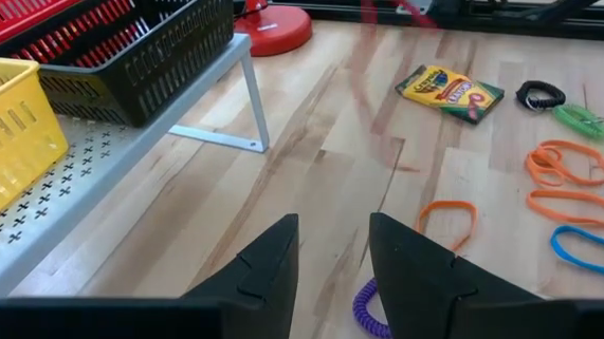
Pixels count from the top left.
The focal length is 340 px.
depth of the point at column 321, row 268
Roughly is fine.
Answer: about 29 cm
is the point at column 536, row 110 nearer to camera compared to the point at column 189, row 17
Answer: no
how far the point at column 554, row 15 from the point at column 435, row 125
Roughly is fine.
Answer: about 29 cm
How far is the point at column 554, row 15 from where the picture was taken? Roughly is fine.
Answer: about 49 cm
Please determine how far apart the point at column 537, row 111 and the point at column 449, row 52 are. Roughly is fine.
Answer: about 17 cm
